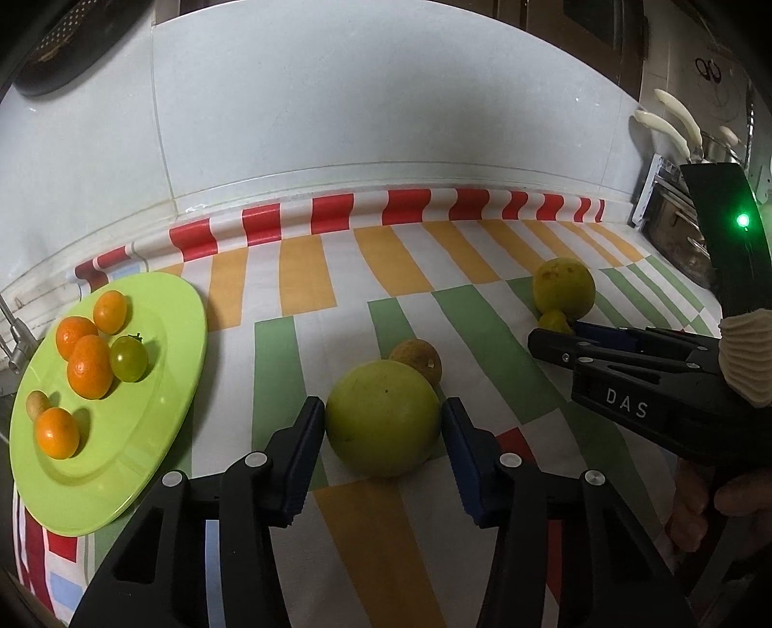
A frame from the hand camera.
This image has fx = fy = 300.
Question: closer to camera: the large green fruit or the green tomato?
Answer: The large green fruit, by the look of it.

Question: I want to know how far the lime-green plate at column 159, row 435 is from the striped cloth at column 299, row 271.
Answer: Straight line: 6.3 in.

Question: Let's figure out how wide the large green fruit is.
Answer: I'd put it at 1.7 in.

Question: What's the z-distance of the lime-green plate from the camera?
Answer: Depth: 4.3 in.

